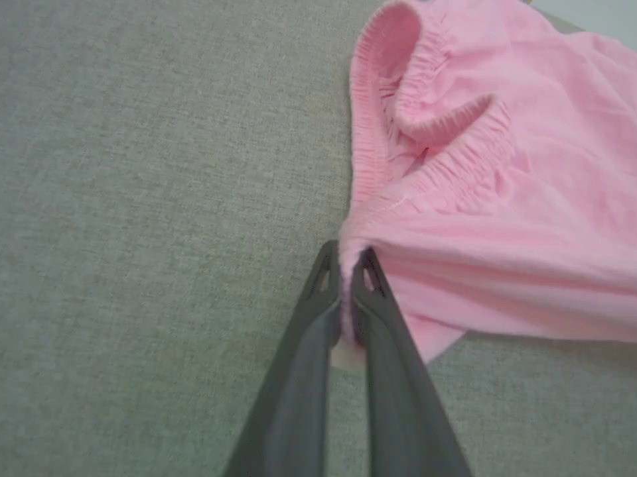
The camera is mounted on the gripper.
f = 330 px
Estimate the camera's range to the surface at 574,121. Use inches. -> Roughly 7.6 inches.
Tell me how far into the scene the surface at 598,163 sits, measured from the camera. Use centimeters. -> That's 17.4 centimeters.
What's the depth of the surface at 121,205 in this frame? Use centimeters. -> Somewhere near 13.2 centimeters.
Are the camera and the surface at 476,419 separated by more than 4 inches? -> Yes
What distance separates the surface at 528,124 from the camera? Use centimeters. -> That's 17.8 centimeters.
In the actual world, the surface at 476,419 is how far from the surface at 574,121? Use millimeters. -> roughly 190 millimeters
